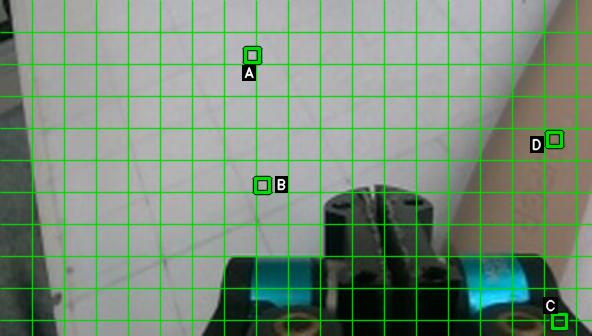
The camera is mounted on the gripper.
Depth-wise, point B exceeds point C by 75 mm.
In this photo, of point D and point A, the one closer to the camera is point D.
